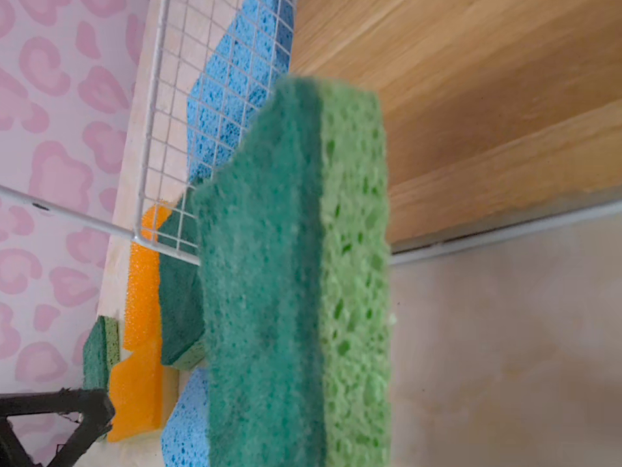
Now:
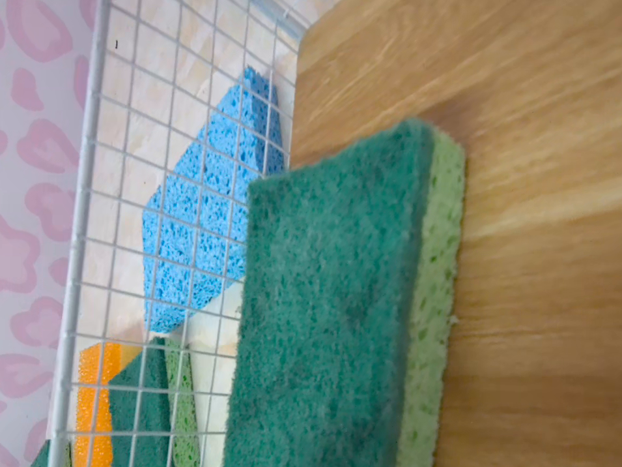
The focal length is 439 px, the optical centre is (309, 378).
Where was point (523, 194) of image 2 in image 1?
out of view
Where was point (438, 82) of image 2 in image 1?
out of view
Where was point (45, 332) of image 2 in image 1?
[94, 252]
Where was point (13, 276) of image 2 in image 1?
[70, 199]
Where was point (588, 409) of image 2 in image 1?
[447, 63]
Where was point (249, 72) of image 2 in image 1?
out of view
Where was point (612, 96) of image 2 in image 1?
out of view
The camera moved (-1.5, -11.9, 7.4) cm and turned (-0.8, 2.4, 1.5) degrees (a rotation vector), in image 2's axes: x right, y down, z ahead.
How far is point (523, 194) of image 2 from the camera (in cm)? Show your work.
Same point in image 1: out of view, so can't triangulate
Depth ≈ 10.2 cm
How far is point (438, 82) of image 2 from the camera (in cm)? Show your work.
Same point in image 1: out of view, so can't triangulate
Depth ≈ 12.3 cm
